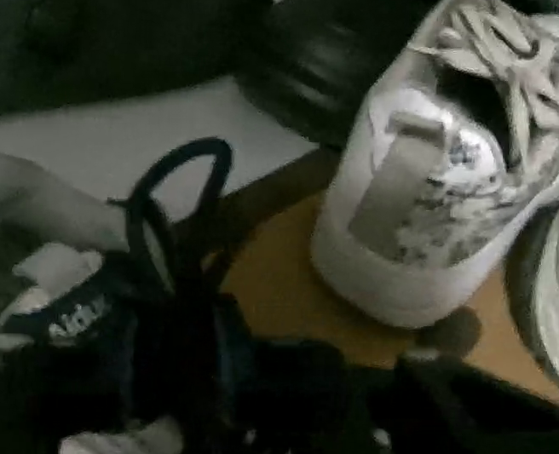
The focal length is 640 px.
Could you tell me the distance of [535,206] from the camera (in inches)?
11.57

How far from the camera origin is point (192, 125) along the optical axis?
0.37m

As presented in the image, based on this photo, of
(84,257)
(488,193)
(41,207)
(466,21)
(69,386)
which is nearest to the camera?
(69,386)

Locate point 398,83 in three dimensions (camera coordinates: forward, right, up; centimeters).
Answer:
(25.7, 5.1, 5.9)

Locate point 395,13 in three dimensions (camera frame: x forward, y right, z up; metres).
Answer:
(0.330, 0.067, 0.115)

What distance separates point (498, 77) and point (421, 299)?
0.341 ft

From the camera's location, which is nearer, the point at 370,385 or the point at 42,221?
the point at 370,385

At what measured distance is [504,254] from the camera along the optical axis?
325 mm

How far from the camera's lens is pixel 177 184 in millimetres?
338

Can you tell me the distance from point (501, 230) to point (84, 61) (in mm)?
239

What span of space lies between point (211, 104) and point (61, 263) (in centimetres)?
23.1

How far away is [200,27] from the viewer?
360 mm

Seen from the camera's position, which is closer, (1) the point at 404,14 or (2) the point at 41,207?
(2) the point at 41,207

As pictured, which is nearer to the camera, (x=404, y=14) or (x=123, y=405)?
(x=123, y=405)

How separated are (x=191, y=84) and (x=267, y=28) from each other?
75 mm

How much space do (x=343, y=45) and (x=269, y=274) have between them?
0.12m

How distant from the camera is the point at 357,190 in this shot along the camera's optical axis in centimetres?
26.4

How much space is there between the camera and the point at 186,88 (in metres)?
0.39

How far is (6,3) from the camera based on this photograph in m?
0.32

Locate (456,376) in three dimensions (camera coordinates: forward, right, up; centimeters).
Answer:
(9.2, 2.7, -2.3)

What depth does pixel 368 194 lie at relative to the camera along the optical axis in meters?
0.26

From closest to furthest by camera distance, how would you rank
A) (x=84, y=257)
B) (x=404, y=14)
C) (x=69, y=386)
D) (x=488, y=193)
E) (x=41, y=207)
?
(x=69, y=386)
(x=84, y=257)
(x=41, y=207)
(x=488, y=193)
(x=404, y=14)
